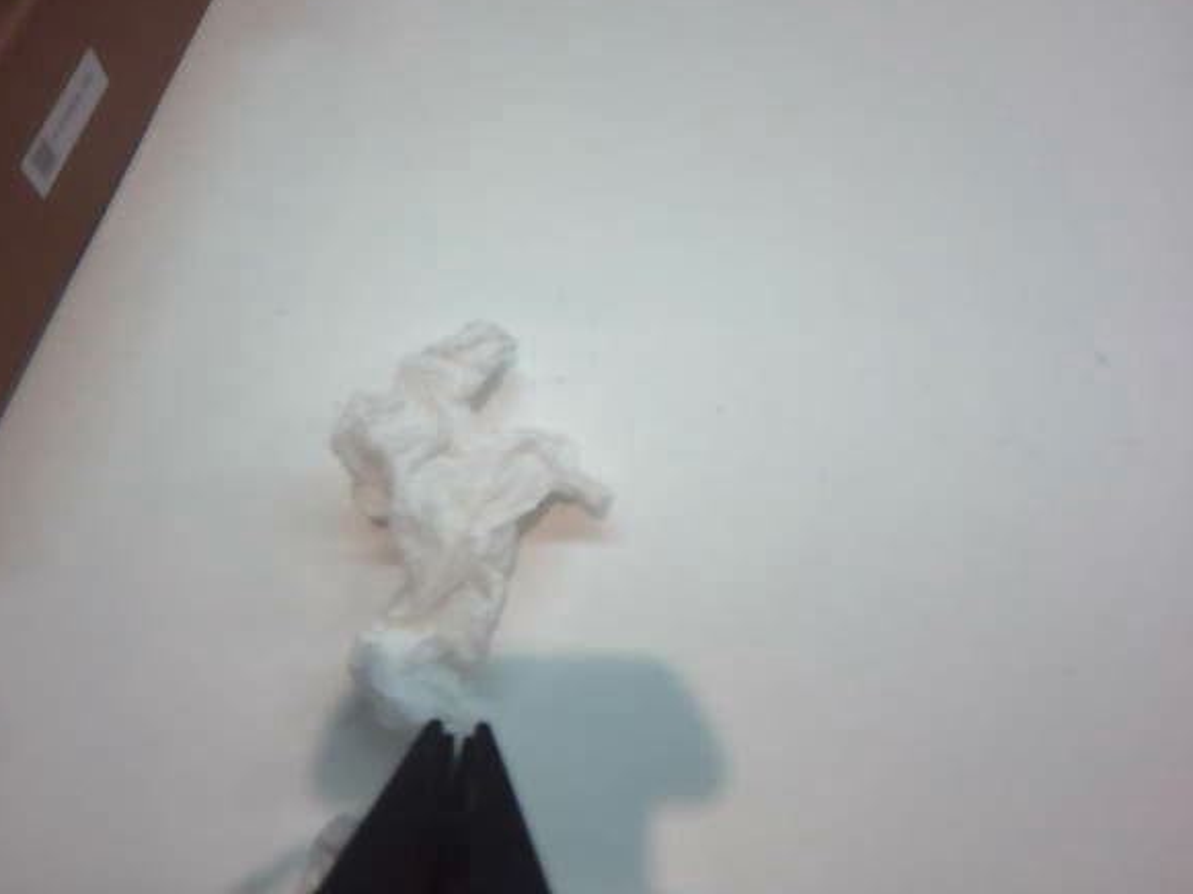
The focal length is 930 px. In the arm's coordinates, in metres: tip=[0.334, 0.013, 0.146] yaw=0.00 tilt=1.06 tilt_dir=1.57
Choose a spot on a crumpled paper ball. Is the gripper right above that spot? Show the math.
Crumpled paper ball: at (454, 504)
Going straight down, the gripper lands at: (502, 845)
Gap right in the image ≈ -0.013 m
Gap up in the image ≈ 0.065 m
Image right, in the arm's axes = (cos(yaw), sin(yaw)) = (cos(0.00), sin(0.00)) = (1.000, 0.000)
Image up, in the arm's axes = (-sin(yaw), cos(yaw)) = (0.000, 1.000)
Move = gap right × image right + gap up × image up = -0.013 × (1.000, 0.000) + 0.065 × (0.000, 1.000) = (-0.013, 0.065) m
Goal = tip + move = (0.334, 0.013) + (-0.013, 0.065) = (0.321, 0.078) m
Length of the move = √((-0.013)² + 0.065²) = 0.066 m
Lined up (within 0.02 m)? 0.066 ≥ 0.02, so no
